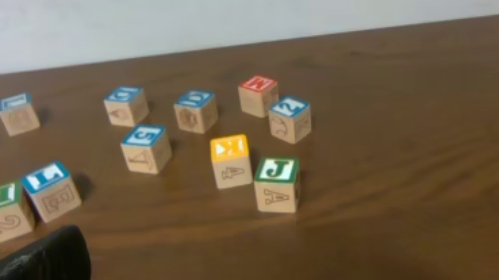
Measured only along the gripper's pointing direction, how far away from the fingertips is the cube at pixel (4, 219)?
182 mm
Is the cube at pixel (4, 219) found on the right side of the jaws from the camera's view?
no
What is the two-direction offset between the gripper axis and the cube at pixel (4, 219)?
left: 220 mm / down: 138 mm
